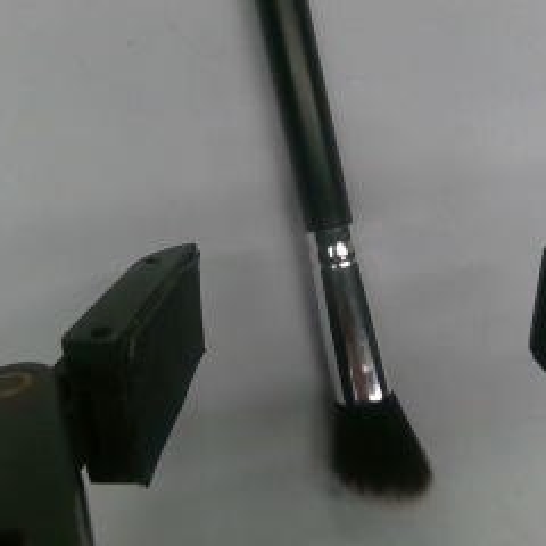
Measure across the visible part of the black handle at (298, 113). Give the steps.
Actual size ≈ 1.2 cm
Edges: (282, 117), (329, 108)
Size in pixels = √((329 - 282)² + (117 - 108)²) = 48 px
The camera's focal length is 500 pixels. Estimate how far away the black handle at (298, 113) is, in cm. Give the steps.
Depth = focal length · actual size / size in pixels = 500 · 1.2 / 48 = 12.5 cm
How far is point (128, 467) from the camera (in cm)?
6.8
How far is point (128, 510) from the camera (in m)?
0.14
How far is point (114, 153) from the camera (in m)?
0.12
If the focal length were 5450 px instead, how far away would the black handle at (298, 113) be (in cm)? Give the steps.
Depth = focal length · actual size / size in pixels = 5450 · 1.2 / 48 = 136.2 cm
